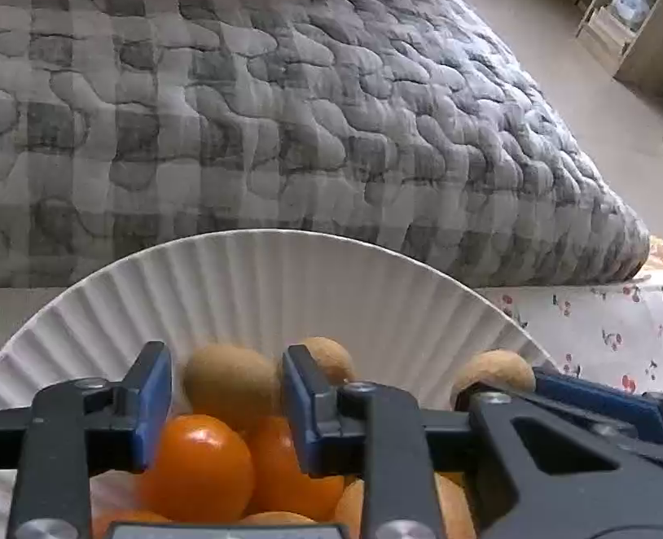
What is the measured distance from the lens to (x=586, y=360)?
292 millimetres

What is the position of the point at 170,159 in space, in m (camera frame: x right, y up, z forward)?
(-0.056, 0.038, 0.204)

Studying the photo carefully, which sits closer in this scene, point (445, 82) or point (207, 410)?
point (207, 410)

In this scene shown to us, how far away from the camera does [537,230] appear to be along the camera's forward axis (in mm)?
294

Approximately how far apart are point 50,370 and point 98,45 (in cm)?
12.2

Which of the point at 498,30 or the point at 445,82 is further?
the point at 498,30

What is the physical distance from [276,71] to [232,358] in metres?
0.119

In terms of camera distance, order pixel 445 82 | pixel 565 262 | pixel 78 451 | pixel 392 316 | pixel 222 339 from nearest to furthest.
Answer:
pixel 78 451, pixel 222 339, pixel 392 316, pixel 445 82, pixel 565 262

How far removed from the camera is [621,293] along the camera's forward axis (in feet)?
1.099

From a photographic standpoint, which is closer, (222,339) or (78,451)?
(78,451)

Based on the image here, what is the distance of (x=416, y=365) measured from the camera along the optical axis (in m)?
0.212

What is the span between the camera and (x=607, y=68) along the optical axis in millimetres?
1727

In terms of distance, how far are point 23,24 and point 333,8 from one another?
5.83 inches

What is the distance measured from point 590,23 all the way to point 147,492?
206.7 cm

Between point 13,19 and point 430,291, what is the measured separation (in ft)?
0.606

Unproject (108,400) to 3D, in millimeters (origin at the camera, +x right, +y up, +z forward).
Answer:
(-40, -25, 105)

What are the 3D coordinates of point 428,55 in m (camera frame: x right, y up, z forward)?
(0.050, 0.103, 0.283)

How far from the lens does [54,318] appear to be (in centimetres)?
15.4

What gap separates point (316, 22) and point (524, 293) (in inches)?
6.48

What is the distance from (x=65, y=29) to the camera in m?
0.197

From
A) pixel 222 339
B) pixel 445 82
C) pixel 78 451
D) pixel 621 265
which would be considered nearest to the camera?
pixel 78 451

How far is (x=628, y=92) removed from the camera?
169.0cm

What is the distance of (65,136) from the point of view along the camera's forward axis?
0.608 ft
